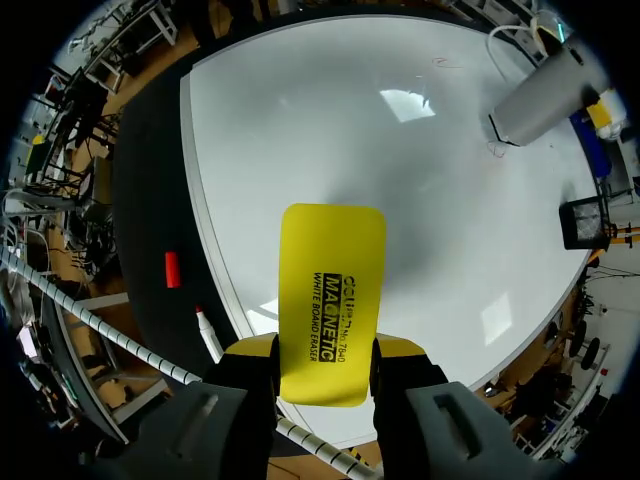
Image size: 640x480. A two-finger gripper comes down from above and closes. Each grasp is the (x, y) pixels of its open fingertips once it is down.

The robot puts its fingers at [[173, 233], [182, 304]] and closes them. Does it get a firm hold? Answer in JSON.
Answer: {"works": false, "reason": "slips"}

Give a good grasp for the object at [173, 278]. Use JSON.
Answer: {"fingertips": [[169, 246], [175, 293]]}

